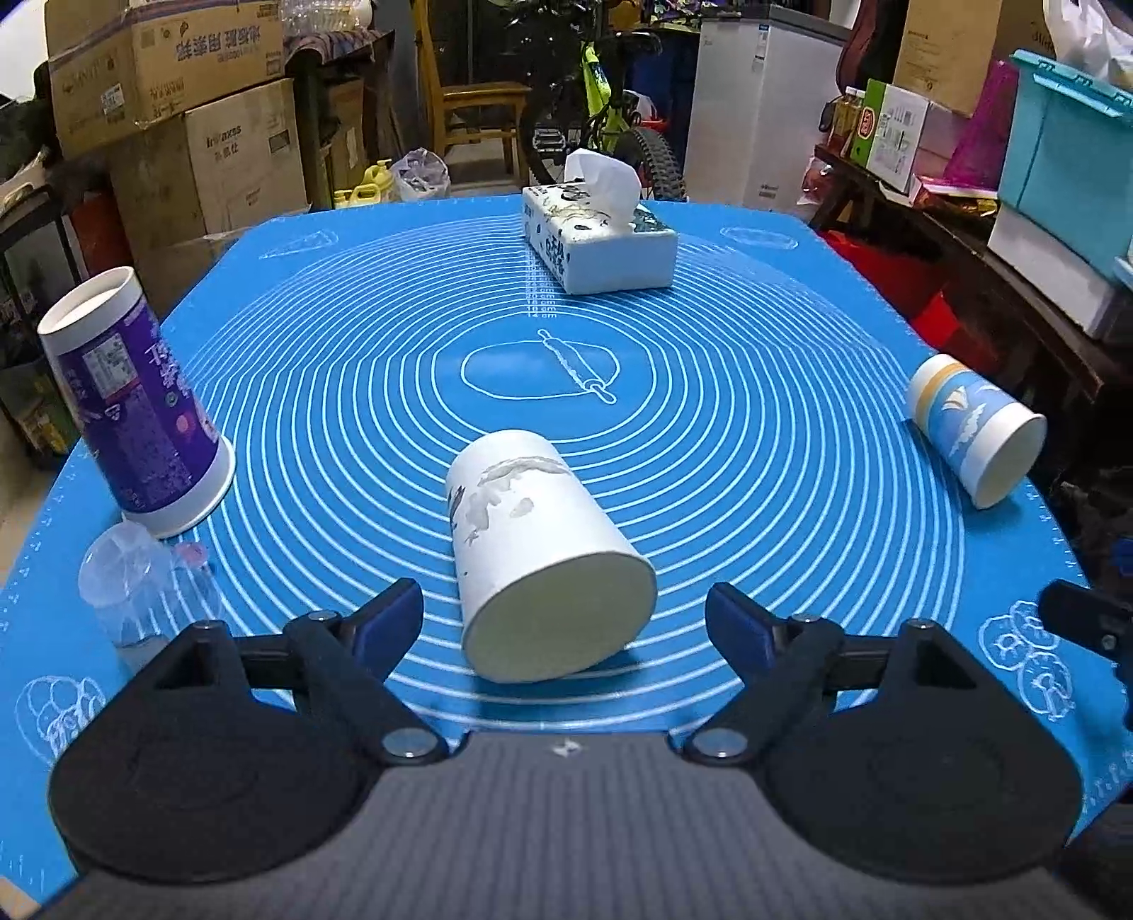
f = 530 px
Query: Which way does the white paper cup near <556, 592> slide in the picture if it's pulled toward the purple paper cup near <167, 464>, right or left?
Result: Left.
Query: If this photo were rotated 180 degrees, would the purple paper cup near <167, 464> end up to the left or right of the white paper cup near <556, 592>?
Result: Right.
